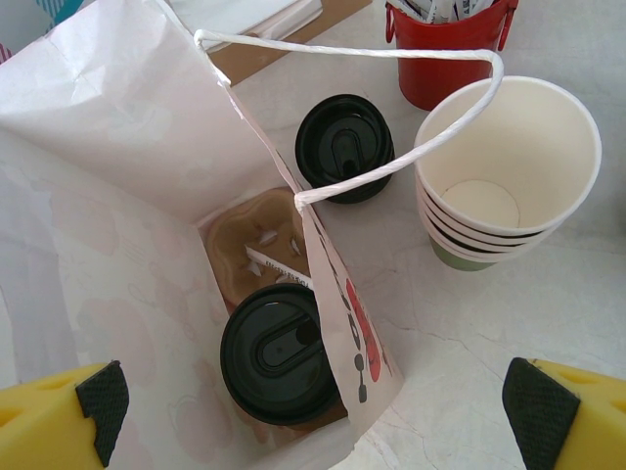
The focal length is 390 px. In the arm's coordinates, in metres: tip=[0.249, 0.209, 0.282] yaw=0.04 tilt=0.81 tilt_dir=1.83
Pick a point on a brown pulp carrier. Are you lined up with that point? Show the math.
Brown pulp carrier: pixel (256, 227)
Spot straight below the gripper: (324, 379)
Offset right in the picture ~ -0.115 m
Offset up in the picture ~ 0.139 m
Picture right, in the arm's axes = (cos(yaw), sin(yaw)) = (cos(0.04), sin(0.04)) = (0.999, 0.040)
Picture up, in the arm's axes = (-sin(yaw), cos(yaw)) = (-0.040, 0.999)
Move = offset right * picture right + offset up * picture up = -0.115 * (0.999, 0.040) + 0.139 * (-0.040, 0.999) = (-0.120, 0.134) m
New position = tip + move = (0.249, 0.209) + (-0.120, 0.134) = (0.129, 0.343) m
Length of the move = sqrt((-0.120)**2 + 0.134**2) = 0.180 m
Lined up (within 0.02 m)? 0.180 >= 0.02, so no
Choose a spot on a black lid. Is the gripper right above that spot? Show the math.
Black lid: pixel (282, 352)
Spot straight below the gripper: (324, 379)
Offset right in the picture ~ -0.054 m
Offset up in the picture ~ 0.012 m
Picture right, in the arm's axes = (cos(yaw), sin(yaw)) = (cos(0.04), sin(0.04)) = (0.999, 0.040)
Picture up, in the arm's axes = (-sin(yaw), cos(yaw)) = (-0.040, 0.999)
Move = offset right * picture right + offset up * picture up = -0.054 * (0.999, 0.040) + 0.012 * (-0.040, 0.999) = (-0.054, 0.010) m
New position = tip + move = (0.249, 0.209) + (-0.054, 0.010) = (0.195, 0.219) m
Length of the move = sqrt((-0.054)**2 + 0.010**2) = 0.055 m
Lined up (within 0.02 m)? 0.055 >= 0.02, so no
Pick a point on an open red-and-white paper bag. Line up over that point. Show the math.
Open red-and-white paper bag: pixel (108, 127)
Spot straight below the gripper: (324, 379)
Offset right in the picture ~ -0.139 m
Offset up in the picture ~ 0.139 m
Picture right, in the arm's axes = (cos(yaw), sin(yaw)) = (cos(0.04), sin(0.04)) = (0.999, 0.040)
Picture up, in the arm's axes = (-sin(yaw), cos(yaw)) = (-0.040, 0.999)
Move = offset right * picture right + offset up * picture up = -0.139 * (0.999, 0.040) + 0.139 * (-0.040, 0.999) = (-0.144, 0.133) m
New position = tip + move = (0.249, 0.209) + (-0.144, 0.133) = (0.105, 0.342) m
Length of the move = sqrt((-0.144)**2 + 0.133**2) = 0.196 m
Lined up already (within 0.02 m)? 0.196 >= 0.02, so no
